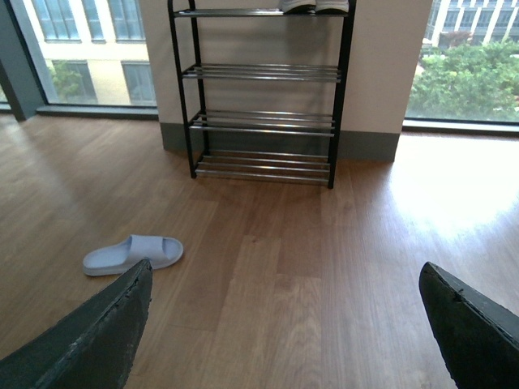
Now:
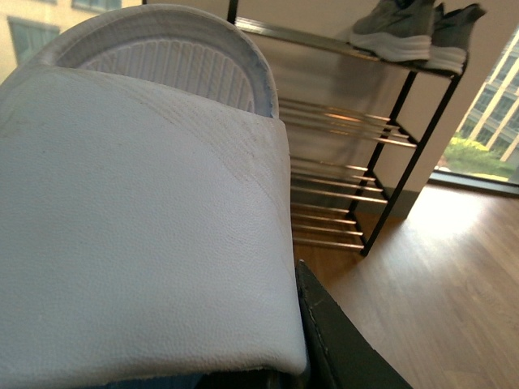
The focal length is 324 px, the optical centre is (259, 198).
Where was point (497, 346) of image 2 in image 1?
out of view
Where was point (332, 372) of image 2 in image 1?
on the gripper
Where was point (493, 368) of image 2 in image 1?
out of view
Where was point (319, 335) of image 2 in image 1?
on the gripper
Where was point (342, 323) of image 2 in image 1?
on the gripper
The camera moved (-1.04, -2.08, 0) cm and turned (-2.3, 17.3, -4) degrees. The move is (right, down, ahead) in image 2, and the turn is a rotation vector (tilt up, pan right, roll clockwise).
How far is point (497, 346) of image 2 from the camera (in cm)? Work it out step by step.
Same point in image 1: out of view, so can't triangulate
Depth ≈ 77.3 cm
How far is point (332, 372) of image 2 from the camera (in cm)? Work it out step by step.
Same point in image 1: it moves with the camera, so can't triangulate
Depth ≈ 5.9 cm
